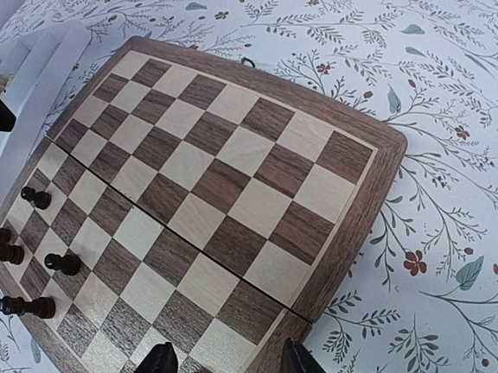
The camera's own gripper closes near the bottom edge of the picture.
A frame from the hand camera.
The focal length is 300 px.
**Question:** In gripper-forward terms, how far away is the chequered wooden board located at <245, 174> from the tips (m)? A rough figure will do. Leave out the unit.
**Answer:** 0.12

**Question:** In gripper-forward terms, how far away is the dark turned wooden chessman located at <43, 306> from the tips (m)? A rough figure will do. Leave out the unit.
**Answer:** 0.07

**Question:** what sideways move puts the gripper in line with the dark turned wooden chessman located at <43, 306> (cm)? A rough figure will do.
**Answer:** left by 13

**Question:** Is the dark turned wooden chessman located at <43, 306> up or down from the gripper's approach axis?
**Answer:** down

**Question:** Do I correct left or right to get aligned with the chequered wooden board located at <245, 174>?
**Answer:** right

